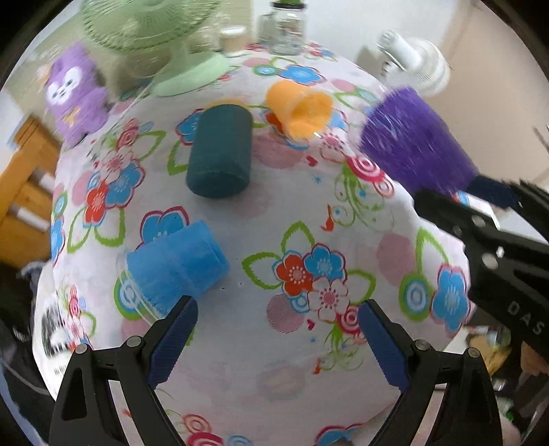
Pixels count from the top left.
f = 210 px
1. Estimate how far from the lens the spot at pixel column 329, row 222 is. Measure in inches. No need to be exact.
Estimated at 9 in.
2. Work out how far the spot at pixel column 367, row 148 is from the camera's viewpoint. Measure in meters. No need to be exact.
The camera is 0.12 m from the spot at pixel column 367, row 148.
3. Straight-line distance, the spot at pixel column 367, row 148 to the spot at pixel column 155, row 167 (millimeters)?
Roughly 250 mm.
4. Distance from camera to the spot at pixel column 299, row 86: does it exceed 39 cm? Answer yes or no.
No.
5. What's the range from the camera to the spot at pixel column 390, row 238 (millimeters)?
Roughly 213 mm from the viewpoint.
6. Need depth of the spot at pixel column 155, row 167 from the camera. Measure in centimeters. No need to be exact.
Roughly 24 cm from the viewpoint.
